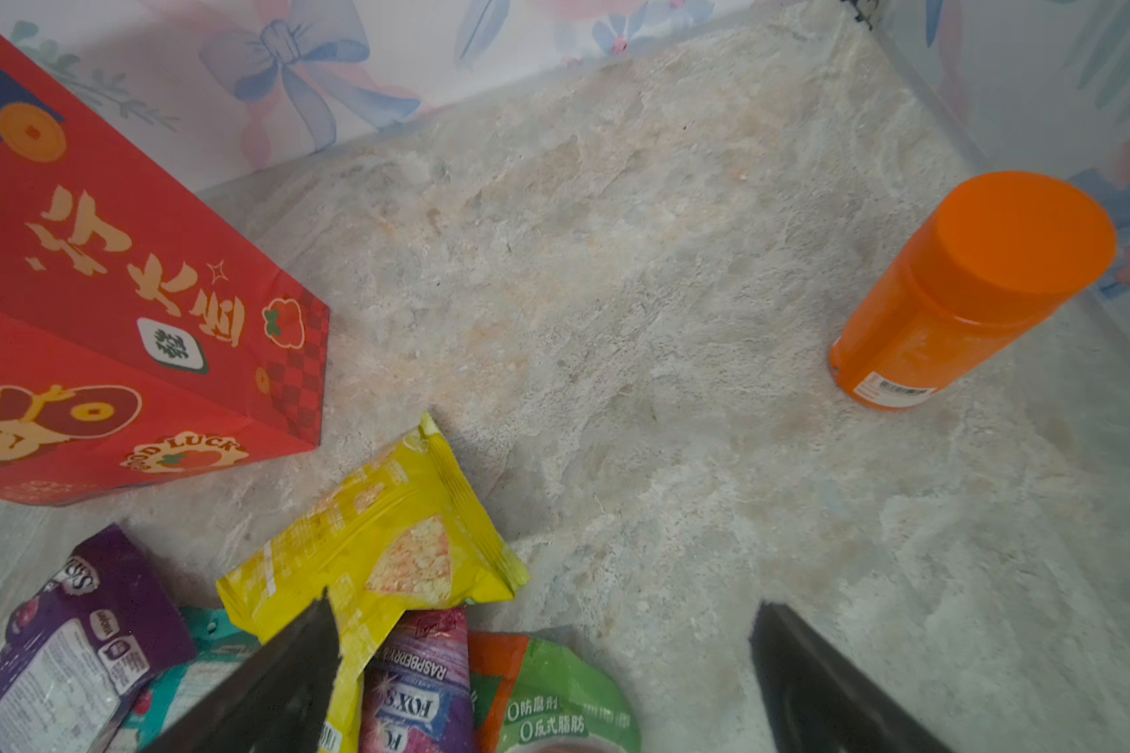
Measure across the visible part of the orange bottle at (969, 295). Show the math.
Actual size ≈ 5.3 cm
Opposite edges: (918, 230), (1008, 345)
Size in pixels = √((1008 - 918)² + (345 - 230)²) = 146 px
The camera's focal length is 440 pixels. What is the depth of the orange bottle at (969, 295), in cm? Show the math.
Depth = focal length × actual size / size in pixels = 440 × 5.3 / 146 = 16.0 cm
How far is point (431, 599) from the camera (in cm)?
18.6
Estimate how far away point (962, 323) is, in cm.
16.8
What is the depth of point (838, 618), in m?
0.212
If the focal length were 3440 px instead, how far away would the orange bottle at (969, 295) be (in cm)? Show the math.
Depth = focal length × actual size / size in pixels = 3440 × 5.3 / 146 = 124.9 cm
